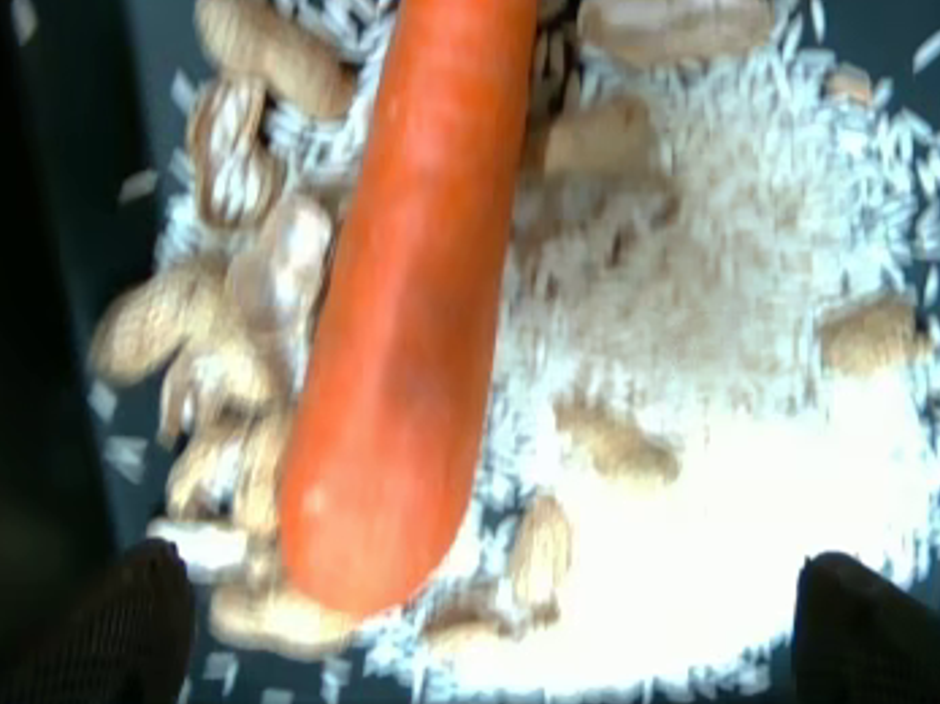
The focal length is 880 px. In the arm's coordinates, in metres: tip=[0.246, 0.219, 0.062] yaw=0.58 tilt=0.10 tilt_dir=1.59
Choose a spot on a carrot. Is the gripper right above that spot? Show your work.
Carrot: at (399, 372)
Spot straight below the gripper: (474, 406)
Gap right in the image ≈ -0.011 m
Gap up in the image ≈ 0.007 m
Image right, in the arm's axes = (cos(yaw), sin(yaw)) = (cos(0.58), sin(0.58)) = (0.836, 0.548)
Image up, in the arm's axes = (-sin(yaw), cos(yaw)) = (-0.548, 0.836)
Move = gap right × image right + gap up × image up = -0.011 × (0.836, 0.548) + 0.007 × (-0.548, 0.836) = (-0.013, 0.000) m
New position = tip + move = (0.246, 0.219) + (-0.013, 0.000) = (0.233, 0.219) m
Distance to move = √((-0.013)² + 0.000²) = 0.013 m
Lined up (within 0.02 m)? 0.013 < 0.02, so yes
